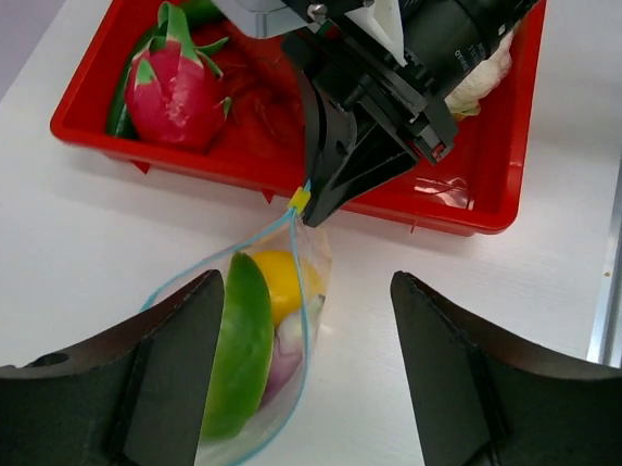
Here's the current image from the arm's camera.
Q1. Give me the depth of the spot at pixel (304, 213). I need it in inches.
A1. 10.5 inches

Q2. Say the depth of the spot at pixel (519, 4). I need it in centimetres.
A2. 18.3 centimetres

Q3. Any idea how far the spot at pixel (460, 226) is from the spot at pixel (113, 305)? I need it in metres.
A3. 0.340 metres

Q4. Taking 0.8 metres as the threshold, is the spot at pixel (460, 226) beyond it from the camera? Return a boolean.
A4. False

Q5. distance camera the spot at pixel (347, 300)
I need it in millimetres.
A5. 402 millimetres

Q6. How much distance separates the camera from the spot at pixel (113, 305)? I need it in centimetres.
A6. 42.6 centimetres

